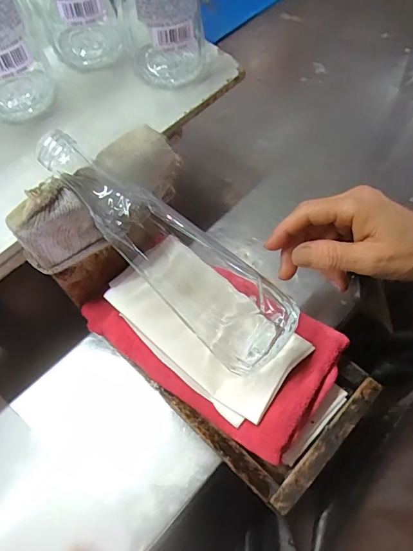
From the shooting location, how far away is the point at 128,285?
33.5 centimetres

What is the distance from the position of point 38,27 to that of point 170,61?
4.36 inches

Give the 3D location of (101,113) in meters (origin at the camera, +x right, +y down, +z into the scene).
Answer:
(-0.091, -0.140, 0.360)

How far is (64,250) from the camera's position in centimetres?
30.2

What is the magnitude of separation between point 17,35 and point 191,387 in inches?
11.32

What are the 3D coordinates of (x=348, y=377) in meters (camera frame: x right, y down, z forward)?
(0.111, 0.080, 0.326)

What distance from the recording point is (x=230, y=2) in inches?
30.06

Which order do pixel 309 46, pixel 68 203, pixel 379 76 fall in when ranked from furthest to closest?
pixel 309 46 > pixel 379 76 > pixel 68 203

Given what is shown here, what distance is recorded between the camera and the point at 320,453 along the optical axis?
29.3 centimetres

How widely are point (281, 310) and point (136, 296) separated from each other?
0.116 meters

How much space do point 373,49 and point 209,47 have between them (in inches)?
12.89

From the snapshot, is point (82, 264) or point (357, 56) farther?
point (357, 56)

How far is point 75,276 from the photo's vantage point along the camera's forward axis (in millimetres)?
335

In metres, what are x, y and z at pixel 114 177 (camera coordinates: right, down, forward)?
(-0.065, -0.070, 0.296)

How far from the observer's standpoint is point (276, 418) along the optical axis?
0.291m

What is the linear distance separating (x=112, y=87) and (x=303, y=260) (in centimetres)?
23.1

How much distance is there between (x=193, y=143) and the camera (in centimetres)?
48.2

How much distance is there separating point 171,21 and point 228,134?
187 millimetres

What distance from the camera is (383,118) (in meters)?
0.524

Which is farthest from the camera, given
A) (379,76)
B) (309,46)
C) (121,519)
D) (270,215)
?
(309,46)

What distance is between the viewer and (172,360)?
1.038ft

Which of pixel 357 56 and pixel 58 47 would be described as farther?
pixel 357 56
